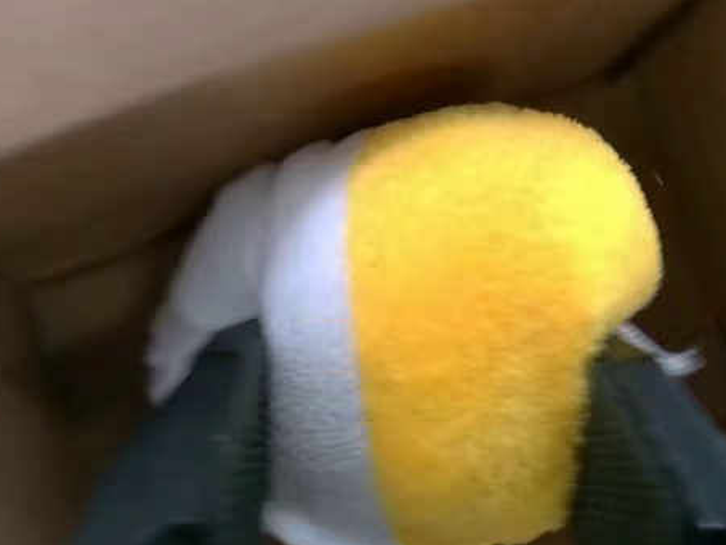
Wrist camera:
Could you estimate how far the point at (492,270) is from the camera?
Roughly 7.5 centimetres.
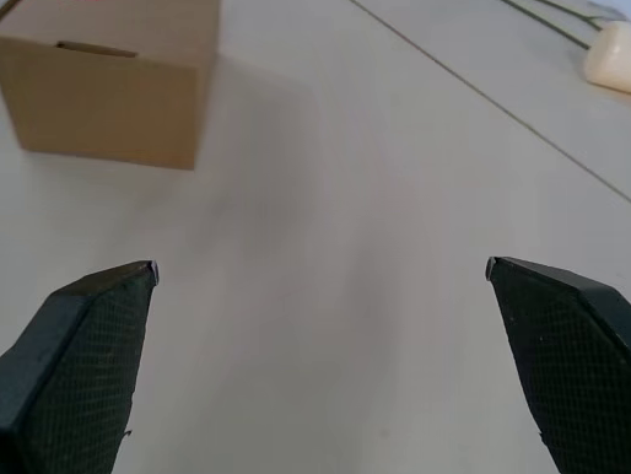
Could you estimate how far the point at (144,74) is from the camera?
Roughly 20.3 centimetres.
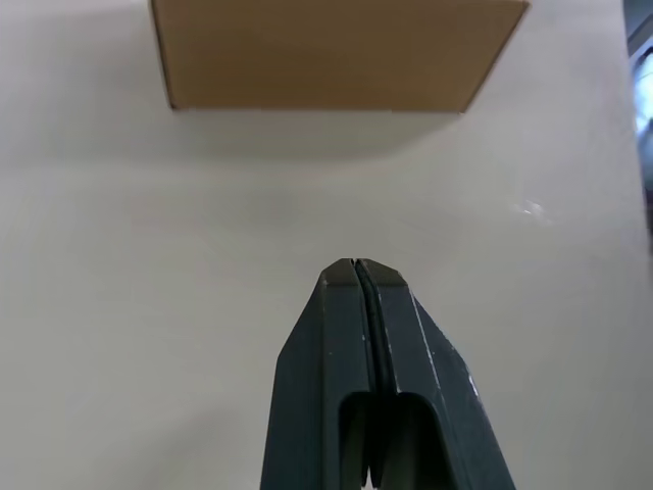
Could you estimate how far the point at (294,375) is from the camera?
Roughly 6.1 centimetres.
